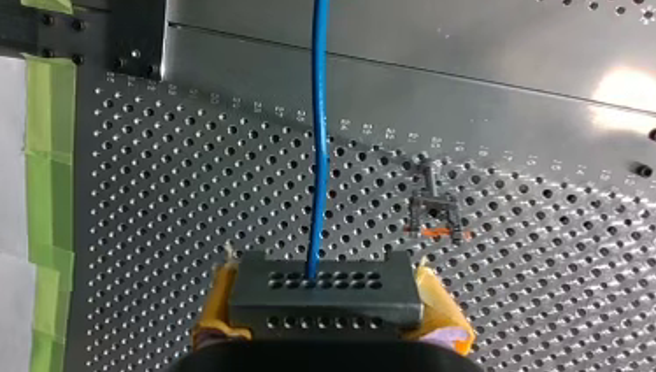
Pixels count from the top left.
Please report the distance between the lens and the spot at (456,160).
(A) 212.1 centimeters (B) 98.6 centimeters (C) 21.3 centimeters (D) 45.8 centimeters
D

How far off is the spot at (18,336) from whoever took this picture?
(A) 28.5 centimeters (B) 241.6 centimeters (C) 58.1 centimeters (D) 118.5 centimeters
C

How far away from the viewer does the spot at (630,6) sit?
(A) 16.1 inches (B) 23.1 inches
A

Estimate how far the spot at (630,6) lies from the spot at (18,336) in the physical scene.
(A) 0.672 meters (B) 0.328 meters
A

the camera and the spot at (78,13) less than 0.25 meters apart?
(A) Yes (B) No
B

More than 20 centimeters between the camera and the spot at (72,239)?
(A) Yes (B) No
A

